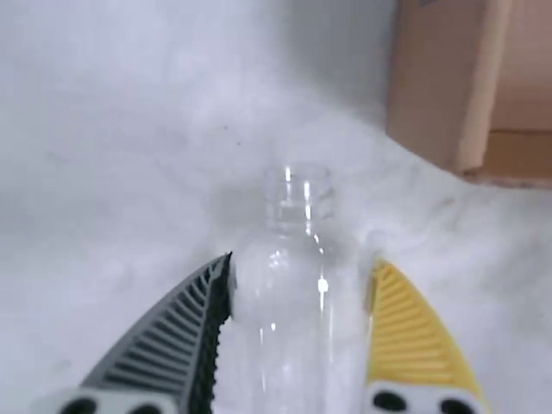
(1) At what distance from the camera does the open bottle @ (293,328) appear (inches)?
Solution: about 5.5 inches
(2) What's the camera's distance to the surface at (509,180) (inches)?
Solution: about 2.9 inches
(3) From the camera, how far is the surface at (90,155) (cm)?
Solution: about 12.7 centimetres
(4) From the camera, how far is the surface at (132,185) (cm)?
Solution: about 12.9 centimetres
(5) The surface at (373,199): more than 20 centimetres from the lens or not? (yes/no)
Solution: no
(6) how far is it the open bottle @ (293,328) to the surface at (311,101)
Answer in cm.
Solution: about 7.8 centimetres
